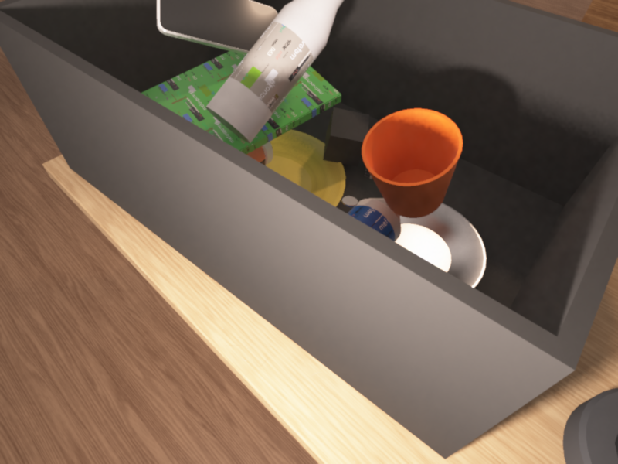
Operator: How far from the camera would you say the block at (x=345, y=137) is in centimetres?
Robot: 53.9
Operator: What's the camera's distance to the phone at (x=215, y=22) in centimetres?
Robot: 49.6
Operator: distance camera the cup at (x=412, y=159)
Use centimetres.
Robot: 44.6
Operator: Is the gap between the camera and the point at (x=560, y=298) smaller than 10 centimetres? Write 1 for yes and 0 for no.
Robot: 0
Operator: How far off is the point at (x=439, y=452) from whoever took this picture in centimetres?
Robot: 36.7
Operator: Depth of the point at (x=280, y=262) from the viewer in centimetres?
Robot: 33.4
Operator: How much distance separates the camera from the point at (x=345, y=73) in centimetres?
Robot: 66.5
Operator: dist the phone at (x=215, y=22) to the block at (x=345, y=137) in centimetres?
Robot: 21.2
